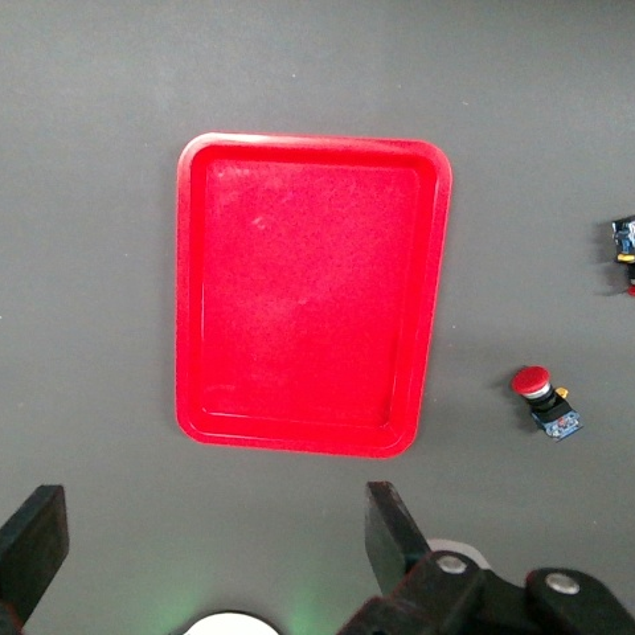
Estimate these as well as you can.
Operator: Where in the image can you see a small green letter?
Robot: This photo doesn't show any small green letter.
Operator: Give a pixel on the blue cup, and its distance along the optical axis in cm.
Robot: The camera can't see the blue cup from here.
